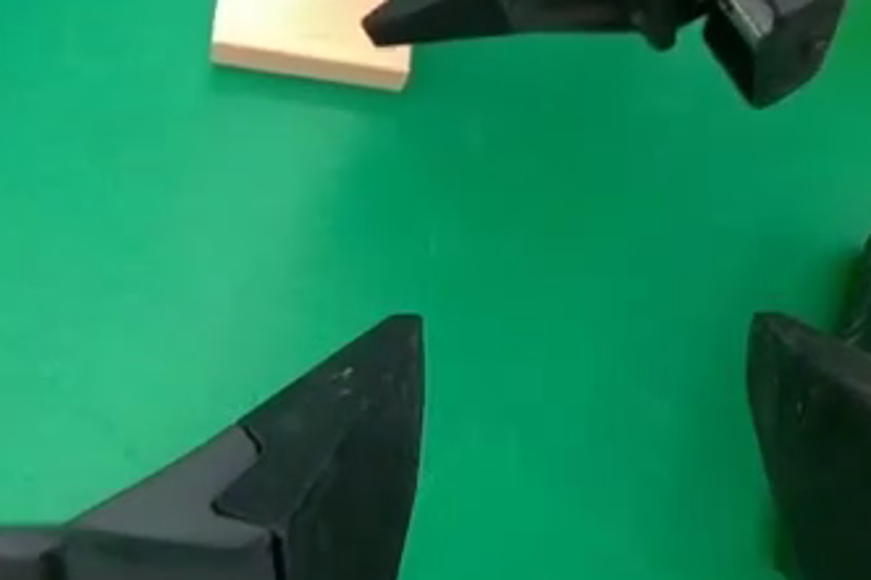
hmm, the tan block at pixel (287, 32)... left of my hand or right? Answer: left
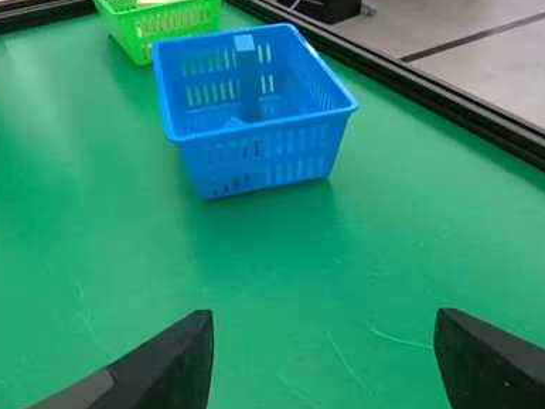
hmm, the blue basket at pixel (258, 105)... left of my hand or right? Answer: left
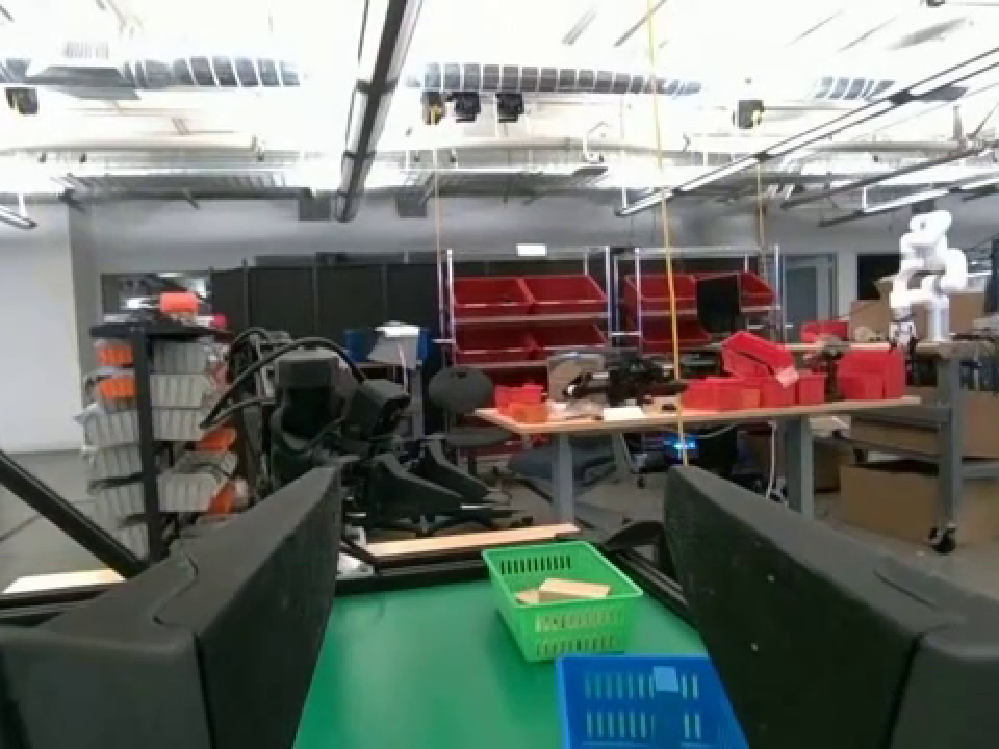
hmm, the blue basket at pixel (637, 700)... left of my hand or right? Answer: right
